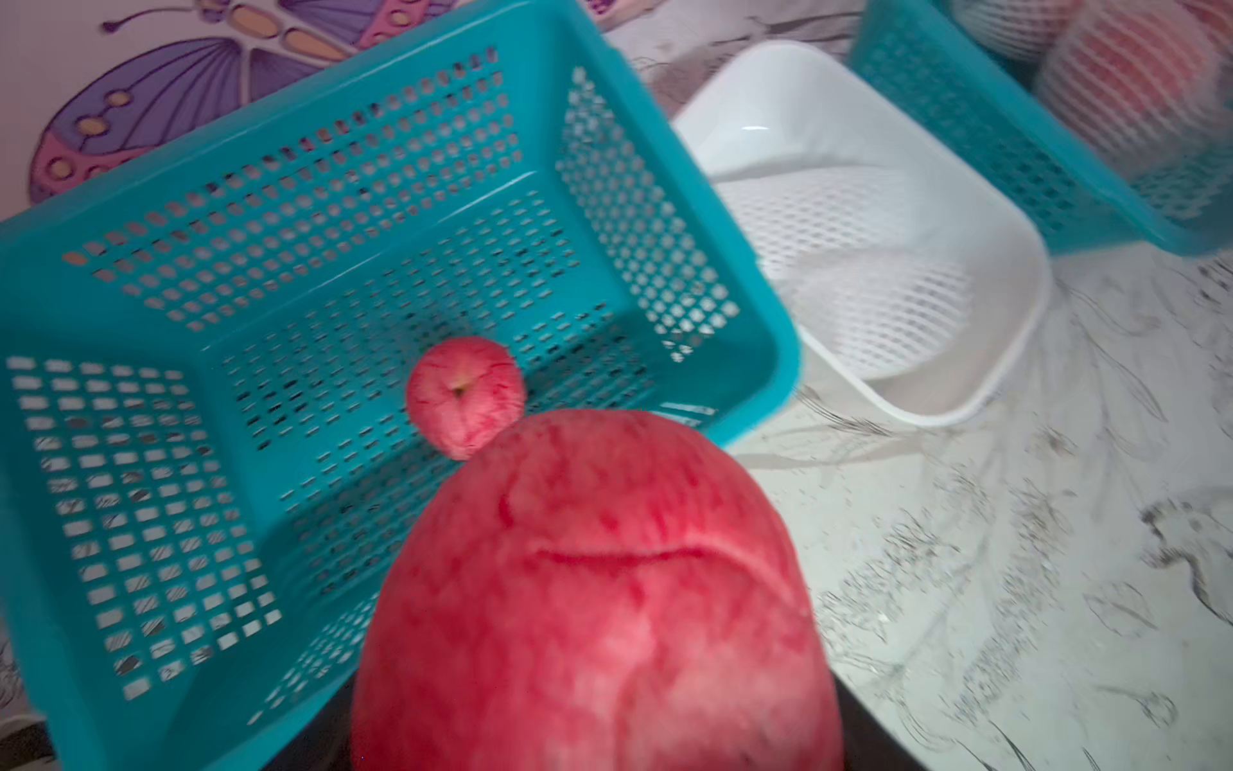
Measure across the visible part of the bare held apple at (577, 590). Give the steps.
Actual span ~ 5.9 cm
Edges: (383, 590), (807, 590)
Apparent span = 807 - 383 = 424 px
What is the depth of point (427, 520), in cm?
6.4
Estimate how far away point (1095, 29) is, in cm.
30.8
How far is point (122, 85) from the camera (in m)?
0.257
